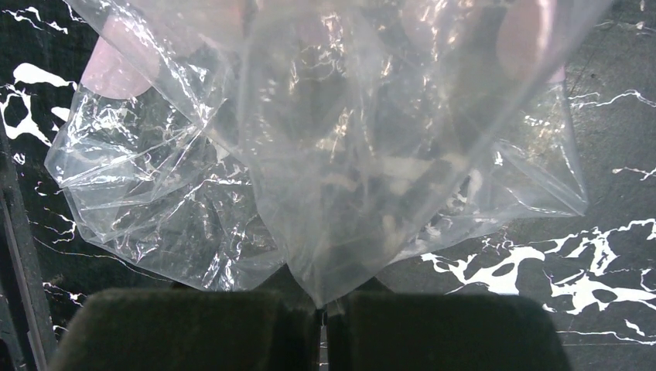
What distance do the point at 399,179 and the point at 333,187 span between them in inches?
1.00

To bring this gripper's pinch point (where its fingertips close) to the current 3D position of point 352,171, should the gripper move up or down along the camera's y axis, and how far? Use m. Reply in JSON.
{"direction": "up", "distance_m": 0.026}

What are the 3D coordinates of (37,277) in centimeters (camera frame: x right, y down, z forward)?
(-17.9, 5.5, 20.4)

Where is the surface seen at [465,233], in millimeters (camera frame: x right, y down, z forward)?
(57, 19, 139)

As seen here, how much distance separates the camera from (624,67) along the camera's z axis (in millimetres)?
106

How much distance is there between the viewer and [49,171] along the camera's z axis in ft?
0.54

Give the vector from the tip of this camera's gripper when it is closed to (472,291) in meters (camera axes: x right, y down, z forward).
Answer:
(0.067, 0.028, 0.003)

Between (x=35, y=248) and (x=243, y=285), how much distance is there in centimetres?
13.1

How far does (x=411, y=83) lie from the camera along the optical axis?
115mm

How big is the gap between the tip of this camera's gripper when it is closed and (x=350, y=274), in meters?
0.06

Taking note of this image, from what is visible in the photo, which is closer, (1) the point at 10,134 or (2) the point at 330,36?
(2) the point at 330,36

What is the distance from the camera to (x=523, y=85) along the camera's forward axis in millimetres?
111

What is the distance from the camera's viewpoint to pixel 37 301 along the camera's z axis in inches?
8.43

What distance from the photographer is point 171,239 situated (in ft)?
0.53

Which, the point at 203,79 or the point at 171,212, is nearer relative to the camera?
the point at 203,79

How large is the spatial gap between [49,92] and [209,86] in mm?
80

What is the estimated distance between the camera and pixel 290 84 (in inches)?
4.79

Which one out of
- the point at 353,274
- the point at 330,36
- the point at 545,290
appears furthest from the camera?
the point at 545,290

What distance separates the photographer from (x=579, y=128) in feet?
0.38

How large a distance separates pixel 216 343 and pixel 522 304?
3.0 cm

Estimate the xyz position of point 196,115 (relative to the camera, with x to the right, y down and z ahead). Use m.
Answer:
(-0.053, -0.029, 0.134)

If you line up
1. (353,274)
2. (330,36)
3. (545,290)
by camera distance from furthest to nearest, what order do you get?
(545,290), (330,36), (353,274)

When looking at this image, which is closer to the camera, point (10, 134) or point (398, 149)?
point (398, 149)

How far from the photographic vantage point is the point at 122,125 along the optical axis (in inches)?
5.58

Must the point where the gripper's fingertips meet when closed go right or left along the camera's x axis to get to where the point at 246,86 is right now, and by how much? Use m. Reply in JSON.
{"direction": "left", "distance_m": 0.029}

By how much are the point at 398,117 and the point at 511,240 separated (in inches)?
2.83

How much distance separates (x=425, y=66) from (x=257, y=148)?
0.07 metres
